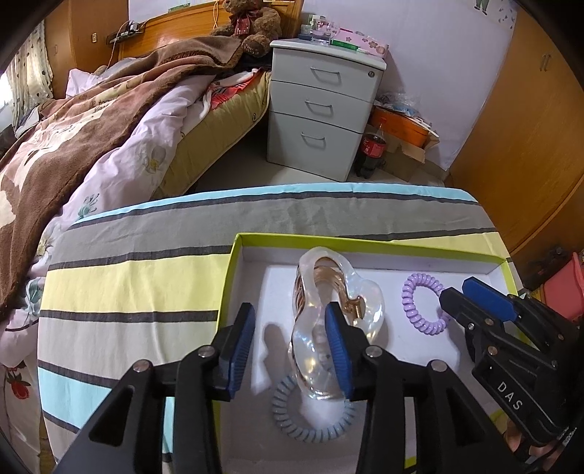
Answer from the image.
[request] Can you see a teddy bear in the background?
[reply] Yes, a brown one.
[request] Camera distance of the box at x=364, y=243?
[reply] Roughly 5.8 inches.
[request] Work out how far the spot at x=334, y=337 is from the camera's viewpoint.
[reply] Around 3.6 inches.
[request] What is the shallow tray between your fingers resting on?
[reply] A striped cloth.
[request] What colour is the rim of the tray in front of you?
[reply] The rim of the tray is lime green.
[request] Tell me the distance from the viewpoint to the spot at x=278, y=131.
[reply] 33.3 inches.
